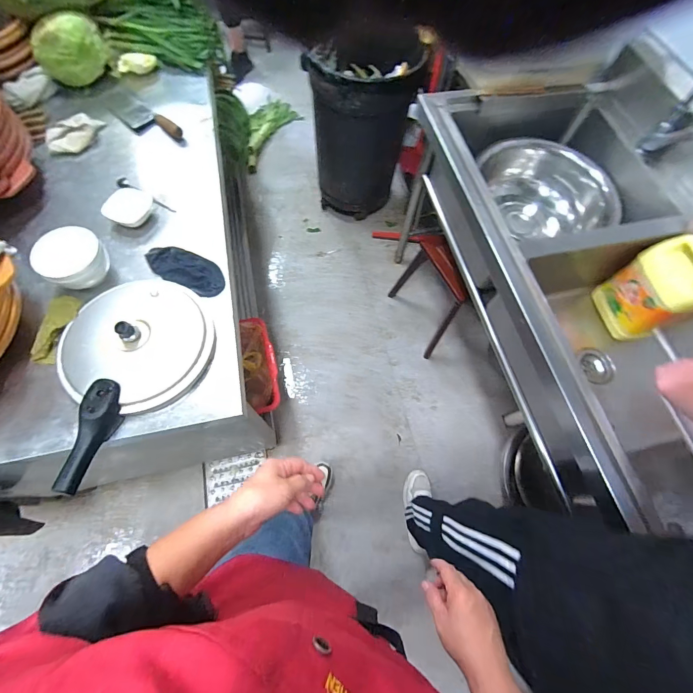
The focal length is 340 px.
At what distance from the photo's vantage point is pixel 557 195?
46.79 inches

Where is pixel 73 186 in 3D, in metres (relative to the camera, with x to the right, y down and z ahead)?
(-0.694, -0.408, 0.868)

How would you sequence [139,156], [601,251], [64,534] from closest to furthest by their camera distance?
[139,156] → [601,251] → [64,534]

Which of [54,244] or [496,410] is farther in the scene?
[496,410]

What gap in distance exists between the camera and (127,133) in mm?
949

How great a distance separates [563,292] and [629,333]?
23.6 cm

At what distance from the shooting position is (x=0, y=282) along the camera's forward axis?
622 mm

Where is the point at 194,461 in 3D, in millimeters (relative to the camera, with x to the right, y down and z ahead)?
(-617, 465, 1382)

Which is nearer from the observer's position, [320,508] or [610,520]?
[610,520]

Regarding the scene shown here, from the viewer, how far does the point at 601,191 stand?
1.09m

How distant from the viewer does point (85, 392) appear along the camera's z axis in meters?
0.62

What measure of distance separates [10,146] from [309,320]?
111.7 centimetres

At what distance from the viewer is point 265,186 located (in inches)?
78.56

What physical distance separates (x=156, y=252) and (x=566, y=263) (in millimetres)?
1211

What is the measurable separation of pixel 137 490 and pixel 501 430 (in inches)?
60.09

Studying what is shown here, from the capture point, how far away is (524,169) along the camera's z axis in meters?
1.13

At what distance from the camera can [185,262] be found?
2.447 ft

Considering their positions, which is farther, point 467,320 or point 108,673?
point 467,320

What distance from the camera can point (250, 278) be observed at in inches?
58.07

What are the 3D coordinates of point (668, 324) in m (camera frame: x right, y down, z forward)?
(1.004, -0.067, 1.066)

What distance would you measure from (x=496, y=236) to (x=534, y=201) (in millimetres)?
569

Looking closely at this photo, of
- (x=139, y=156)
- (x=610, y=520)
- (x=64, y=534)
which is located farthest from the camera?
(x=64, y=534)

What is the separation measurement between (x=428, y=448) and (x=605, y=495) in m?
0.83
